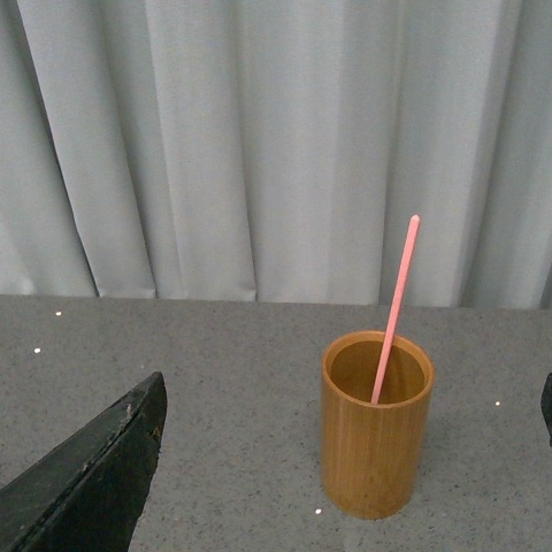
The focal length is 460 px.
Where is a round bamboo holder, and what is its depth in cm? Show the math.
Position in the image: (376, 432)
Edge pixels: (322, 424), (424, 425)
Size in pixels = sqrt((424 - 322)^2 + (425 - 424)^2) = 102 px
Actual size ≈ 7.3 cm
Distance from the camera = focal length * actual size / size in pixels = 460 * 7.3 / 102 = 32.9 cm
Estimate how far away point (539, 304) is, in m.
0.651
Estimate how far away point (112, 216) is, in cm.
57.1
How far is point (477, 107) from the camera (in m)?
0.501
